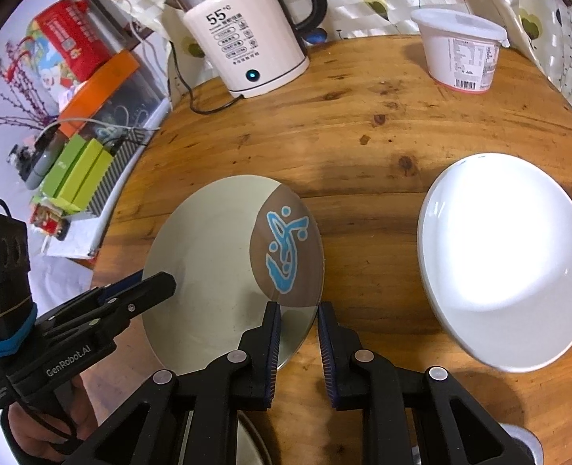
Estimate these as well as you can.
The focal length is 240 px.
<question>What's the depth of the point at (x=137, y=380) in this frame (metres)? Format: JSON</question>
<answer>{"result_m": 0.188}</answer>
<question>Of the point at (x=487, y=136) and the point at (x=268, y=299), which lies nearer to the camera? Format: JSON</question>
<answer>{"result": "point at (x=268, y=299)"}</answer>
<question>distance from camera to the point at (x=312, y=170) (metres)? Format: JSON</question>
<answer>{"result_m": 0.215}</answer>
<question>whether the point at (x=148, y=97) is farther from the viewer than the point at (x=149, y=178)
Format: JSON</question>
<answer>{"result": true}</answer>
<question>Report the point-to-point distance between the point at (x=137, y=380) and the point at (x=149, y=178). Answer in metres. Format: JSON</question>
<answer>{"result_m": 0.298}</answer>
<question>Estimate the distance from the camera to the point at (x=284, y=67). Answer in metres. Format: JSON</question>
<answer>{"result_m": 0.297}</answer>
